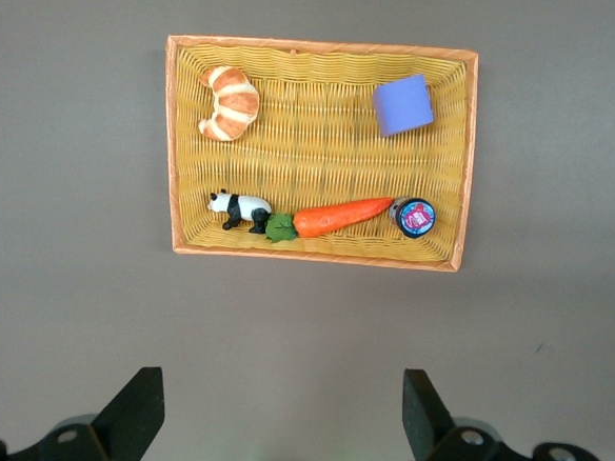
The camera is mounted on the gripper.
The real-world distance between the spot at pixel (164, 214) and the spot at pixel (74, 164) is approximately 15.3 centimeters.
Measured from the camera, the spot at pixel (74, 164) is 61.1 centimeters away.
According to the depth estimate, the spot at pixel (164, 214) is 61.7 centimeters from the camera.
